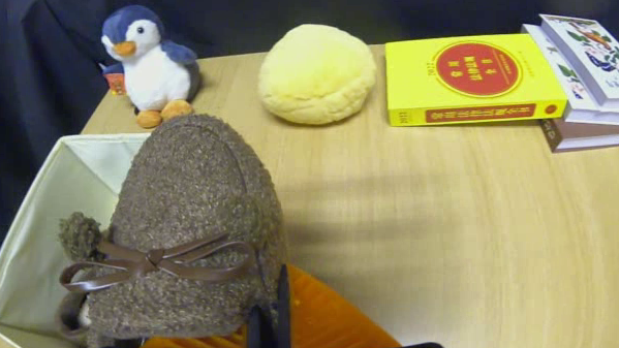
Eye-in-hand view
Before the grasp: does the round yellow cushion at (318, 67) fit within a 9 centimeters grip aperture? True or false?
False.
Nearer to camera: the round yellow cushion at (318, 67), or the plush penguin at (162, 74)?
round yellow cushion
